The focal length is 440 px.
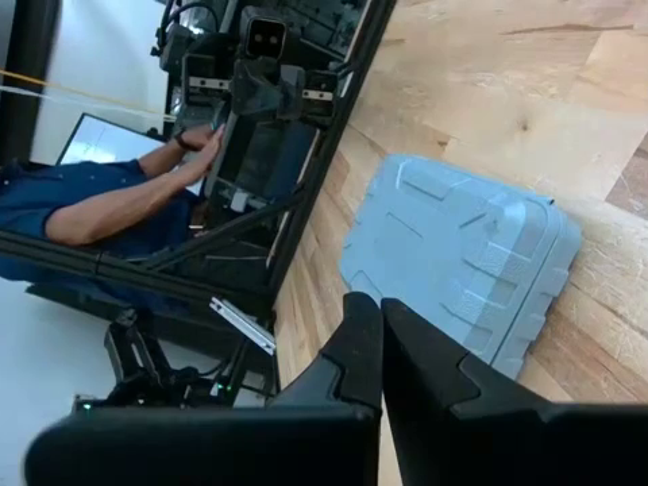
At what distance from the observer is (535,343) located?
22.8 centimetres

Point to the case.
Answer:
[463,257]

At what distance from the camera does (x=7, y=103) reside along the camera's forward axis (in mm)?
2496

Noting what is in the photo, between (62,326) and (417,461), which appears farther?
(62,326)

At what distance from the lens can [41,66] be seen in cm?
244.5

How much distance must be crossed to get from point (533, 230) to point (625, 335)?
59 mm

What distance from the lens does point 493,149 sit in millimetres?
313

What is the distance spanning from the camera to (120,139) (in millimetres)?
2561

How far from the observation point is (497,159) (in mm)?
304

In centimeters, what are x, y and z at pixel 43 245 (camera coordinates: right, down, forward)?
(-43.7, 0.3, 70.1)

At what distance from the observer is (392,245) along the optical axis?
303 millimetres

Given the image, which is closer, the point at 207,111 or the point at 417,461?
the point at 417,461

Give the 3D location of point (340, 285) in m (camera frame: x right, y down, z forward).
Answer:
(0.020, 0.050, 0.519)

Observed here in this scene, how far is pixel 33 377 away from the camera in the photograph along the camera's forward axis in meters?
2.25

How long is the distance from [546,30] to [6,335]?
2730 millimetres

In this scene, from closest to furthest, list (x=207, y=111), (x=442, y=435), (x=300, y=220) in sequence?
(x=442, y=435), (x=207, y=111), (x=300, y=220)

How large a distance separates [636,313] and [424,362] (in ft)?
0.54
